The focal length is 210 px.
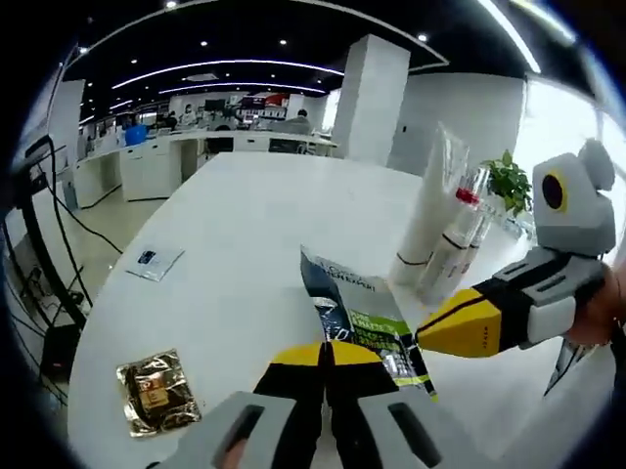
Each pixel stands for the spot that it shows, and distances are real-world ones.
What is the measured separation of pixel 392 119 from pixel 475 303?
297.4 cm

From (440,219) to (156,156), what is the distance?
2603mm

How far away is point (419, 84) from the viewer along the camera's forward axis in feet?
7.741

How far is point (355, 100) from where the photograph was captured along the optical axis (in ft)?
6.946

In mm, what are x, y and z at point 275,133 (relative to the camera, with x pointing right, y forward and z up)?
(-607, 2341, 1473)

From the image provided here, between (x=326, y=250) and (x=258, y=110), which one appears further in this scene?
(x=258, y=110)

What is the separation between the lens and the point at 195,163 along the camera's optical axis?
8.000ft

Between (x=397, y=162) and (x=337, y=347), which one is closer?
(x=337, y=347)

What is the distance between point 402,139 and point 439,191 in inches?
138.87

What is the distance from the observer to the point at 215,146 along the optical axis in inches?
94.58

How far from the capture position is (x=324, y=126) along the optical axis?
14.615 feet

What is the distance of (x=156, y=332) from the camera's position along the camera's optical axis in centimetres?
12.1

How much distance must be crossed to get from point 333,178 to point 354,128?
2151mm

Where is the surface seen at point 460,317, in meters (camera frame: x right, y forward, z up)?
(0.072, 0.086, -0.037)

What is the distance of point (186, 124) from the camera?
130.94 inches

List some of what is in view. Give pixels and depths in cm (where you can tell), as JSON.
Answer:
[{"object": "potted plant", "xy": [509, 181]}, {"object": "white table", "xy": [245, 215], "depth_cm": 31.8}, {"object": "gold foil sachet", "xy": [152, 393]}]

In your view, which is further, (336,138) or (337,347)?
(336,138)

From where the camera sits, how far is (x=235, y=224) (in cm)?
29.0
